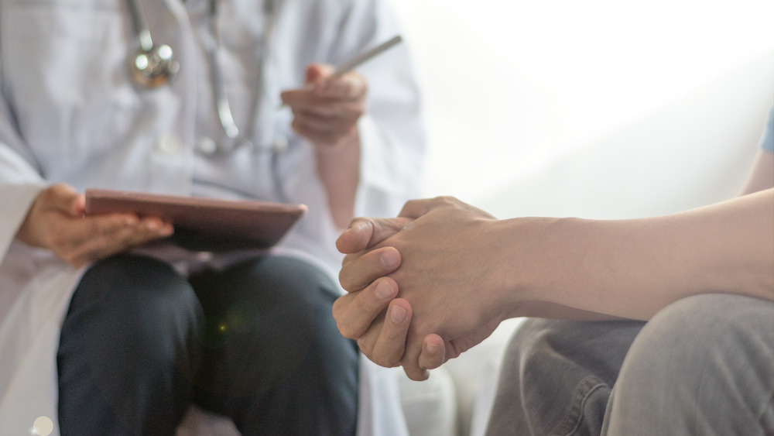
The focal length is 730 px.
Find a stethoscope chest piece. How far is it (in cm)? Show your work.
Position in the image: (153, 64)
Edge pixels: (129, 66), (179, 63)
Apparent size = √((179 - 129)² + (66 - 63)²) = 50 px
Actual size ≈ 5.0 cm
Distance = focal length · actual size / apparent size = 730 · 5.0 / 50 = 73.0 cm
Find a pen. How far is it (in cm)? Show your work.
Position in the image: (362, 58)
Edge pixels: (277, 108), (401, 38)
Apparent size = √((401 - 277)² + (108 - 38)²) = 142 px
Actual size ≈ 12.8 cm
Distance = focal length · actual size / apparent size = 730 · 12.8 / 142 = 65.8 cm
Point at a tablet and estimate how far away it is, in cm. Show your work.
Position in the image: (203, 218)
Edge pixels: (86, 201), (289, 229)
Apparent size = √((289 - 86)² + (229 - 201)²) = 205 px
Actual size ≈ 16.7 cm
Distance = focal length · actual size / apparent size = 730 · 16.7 / 205 = 59.5 cm
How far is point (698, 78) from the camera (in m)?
0.671
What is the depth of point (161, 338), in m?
0.575
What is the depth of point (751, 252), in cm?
41.7
